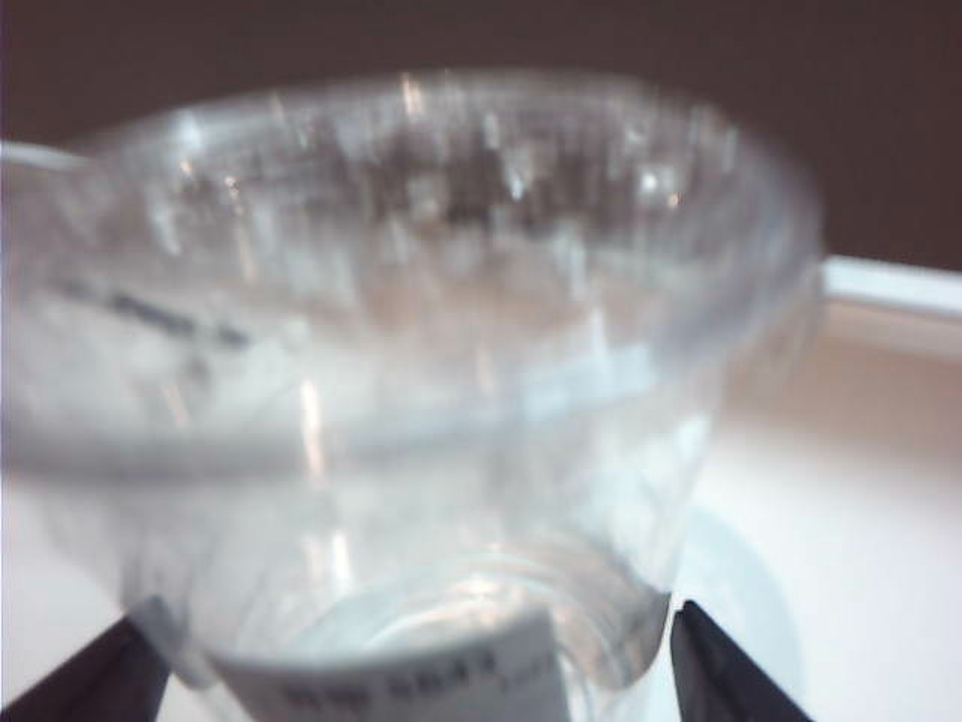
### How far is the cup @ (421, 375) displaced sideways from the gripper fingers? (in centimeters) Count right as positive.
-2.1

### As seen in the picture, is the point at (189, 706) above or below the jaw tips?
below

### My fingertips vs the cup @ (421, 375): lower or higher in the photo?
lower

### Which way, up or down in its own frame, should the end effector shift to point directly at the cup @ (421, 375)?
down

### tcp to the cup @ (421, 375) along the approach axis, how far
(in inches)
6.3

